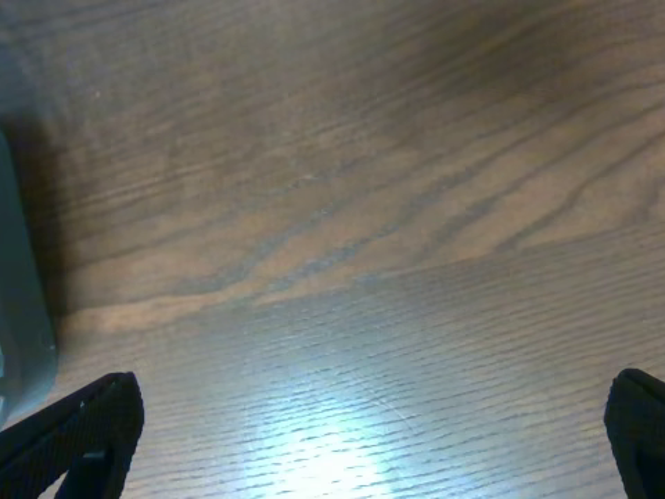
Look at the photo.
between the spot at pixel (610, 136) and the spot at pixel (65, 164) which is further from camera
spot at pixel (65, 164)
From where the camera is, is the spot at pixel (74, 270) the more distant one compared to the spot at pixel (475, 154)? Yes or no?
yes
depth of the spot at pixel (370, 424)
Answer in cm. Number only.
25.1
